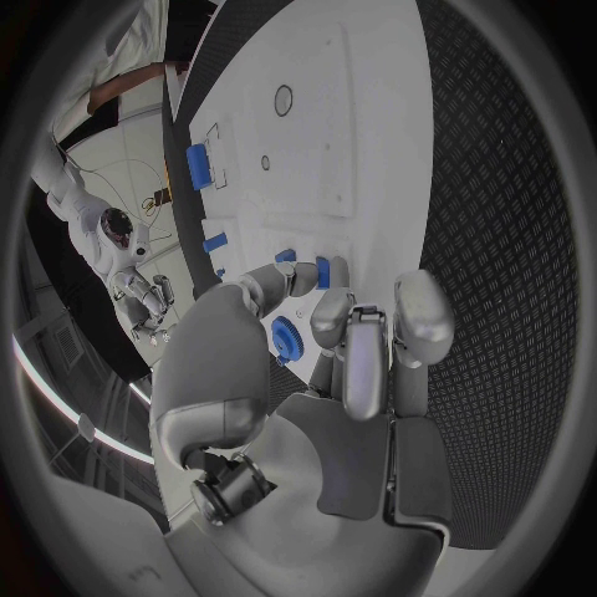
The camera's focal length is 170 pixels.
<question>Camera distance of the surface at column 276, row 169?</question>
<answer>About 13 cm.</answer>
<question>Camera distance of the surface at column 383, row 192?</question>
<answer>About 9 cm.</answer>
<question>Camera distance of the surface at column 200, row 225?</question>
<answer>About 39 cm.</answer>
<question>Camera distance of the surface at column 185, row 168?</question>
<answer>About 35 cm.</answer>
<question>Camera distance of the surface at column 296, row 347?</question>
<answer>About 22 cm.</answer>
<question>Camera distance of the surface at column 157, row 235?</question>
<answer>About 116 cm.</answer>
